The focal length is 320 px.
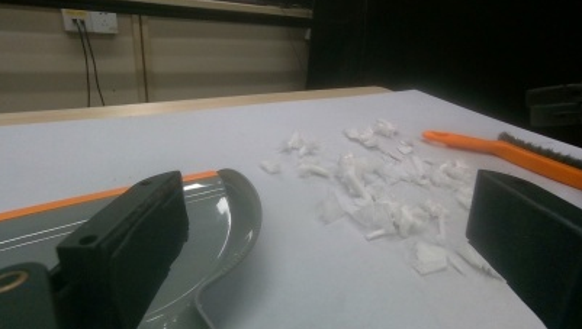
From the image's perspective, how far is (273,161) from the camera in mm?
338

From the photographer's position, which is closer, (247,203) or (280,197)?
(247,203)

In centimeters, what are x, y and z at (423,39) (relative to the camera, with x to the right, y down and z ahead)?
(48.4, -45.7, 113.8)

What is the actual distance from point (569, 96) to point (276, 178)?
34.3 cm

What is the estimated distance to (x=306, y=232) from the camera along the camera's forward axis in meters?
0.24

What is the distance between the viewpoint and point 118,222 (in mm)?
66

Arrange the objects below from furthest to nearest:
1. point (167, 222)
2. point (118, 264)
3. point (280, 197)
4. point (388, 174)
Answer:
1. point (388, 174)
2. point (280, 197)
3. point (167, 222)
4. point (118, 264)

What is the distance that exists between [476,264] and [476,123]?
1.341ft

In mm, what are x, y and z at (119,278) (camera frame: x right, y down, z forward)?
(-34, 23, 62)

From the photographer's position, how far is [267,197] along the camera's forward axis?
279mm

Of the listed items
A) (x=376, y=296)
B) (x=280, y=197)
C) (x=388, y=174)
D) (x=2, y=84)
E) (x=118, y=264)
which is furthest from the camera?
(x=2, y=84)

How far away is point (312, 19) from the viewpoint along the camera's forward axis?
4.647 ft

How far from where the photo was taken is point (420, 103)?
62.4 cm

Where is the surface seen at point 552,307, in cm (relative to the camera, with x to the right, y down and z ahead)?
(5.5, 3.0, 6.5)

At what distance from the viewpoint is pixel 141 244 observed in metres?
0.07

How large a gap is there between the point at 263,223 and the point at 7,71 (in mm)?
1352

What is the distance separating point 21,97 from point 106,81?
287 millimetres

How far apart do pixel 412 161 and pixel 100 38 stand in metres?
1.32

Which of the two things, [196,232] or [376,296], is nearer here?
[376,296]

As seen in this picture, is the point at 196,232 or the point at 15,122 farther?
the point at 15,122

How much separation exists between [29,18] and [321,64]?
1.19m

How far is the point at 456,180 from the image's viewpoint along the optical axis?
0.35 meters

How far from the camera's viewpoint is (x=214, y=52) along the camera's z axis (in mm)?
1546
